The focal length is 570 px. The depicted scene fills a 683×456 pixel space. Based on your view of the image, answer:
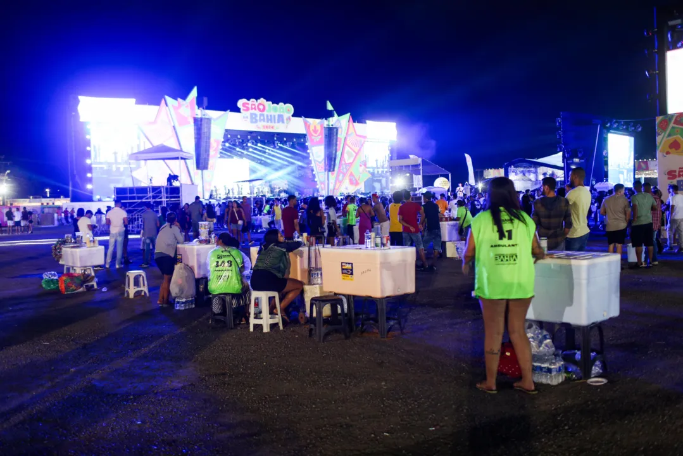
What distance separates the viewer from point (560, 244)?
25.4 feet

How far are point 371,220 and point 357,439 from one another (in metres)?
11.6

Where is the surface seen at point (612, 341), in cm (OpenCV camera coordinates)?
(283, 119, 598)

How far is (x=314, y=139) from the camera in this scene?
40.7m

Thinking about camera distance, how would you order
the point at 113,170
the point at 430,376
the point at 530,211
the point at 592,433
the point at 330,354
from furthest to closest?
the point at 113,170 → the point at 530,211 → the point at 330,354 → the point at 430,376 → the point at 592,433

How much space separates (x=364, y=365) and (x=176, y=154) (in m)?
19.8

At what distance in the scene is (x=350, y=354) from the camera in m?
5.94

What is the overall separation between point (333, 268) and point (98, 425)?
3.09m

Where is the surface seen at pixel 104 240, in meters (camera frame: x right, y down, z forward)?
(-9.79, 0.54, 23.72)

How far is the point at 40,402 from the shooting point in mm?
4824

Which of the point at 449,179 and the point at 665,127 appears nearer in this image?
the point at 665,127

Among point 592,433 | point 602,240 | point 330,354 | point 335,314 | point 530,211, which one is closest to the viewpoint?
point 592,433

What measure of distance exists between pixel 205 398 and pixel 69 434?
104 centimetres

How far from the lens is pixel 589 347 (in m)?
4.70

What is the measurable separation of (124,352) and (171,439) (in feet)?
9.20

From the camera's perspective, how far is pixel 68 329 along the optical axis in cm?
770

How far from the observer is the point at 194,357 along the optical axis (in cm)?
607

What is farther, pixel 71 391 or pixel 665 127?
pixel 665 127

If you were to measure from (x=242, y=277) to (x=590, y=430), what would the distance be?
5.19 meters

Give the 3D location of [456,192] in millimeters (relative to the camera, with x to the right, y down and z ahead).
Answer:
(6139, -1906, 30562)

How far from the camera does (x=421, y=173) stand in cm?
4925

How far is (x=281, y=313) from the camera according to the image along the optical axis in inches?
294

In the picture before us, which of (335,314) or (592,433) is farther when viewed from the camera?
(335,314)
